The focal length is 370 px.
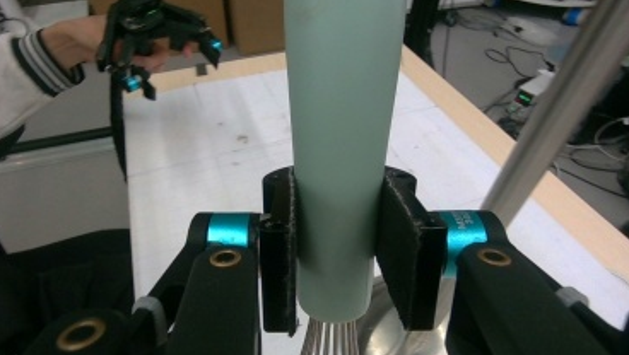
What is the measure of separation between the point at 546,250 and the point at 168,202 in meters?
0.47

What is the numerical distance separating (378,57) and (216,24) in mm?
2137

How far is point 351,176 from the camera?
8.9 cm

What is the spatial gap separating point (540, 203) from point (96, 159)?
1.47 m

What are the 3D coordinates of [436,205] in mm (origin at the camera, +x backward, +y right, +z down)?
(-489, 158, 37)

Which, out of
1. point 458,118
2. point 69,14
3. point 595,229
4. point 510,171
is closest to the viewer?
point 510,171

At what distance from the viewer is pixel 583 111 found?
0.524ft

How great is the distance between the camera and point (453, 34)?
240.6 centimetres

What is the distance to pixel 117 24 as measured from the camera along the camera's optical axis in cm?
42.2

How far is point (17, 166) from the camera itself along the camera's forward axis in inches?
53.62

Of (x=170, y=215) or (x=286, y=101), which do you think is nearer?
(x=170, y=215)

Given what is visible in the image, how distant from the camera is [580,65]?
5.85 inches

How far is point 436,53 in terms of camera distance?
87.60 inches

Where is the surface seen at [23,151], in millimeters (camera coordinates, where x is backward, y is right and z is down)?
(-1414, -1159, -106)

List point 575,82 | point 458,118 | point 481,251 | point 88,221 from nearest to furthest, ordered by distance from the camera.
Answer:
point 481,251
point 575,82
point 458,118
point 88,221

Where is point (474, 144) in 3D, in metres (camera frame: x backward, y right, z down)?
(-0.582, 0.244, -0.051)

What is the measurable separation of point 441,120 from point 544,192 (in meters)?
0.19

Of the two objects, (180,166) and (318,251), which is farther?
(180,166)

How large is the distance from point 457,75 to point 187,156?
1876 mm

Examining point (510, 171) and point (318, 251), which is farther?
point (510, 171)

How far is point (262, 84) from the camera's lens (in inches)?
26.65

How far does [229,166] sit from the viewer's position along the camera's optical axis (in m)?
0.52

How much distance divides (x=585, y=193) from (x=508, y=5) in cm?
183.1
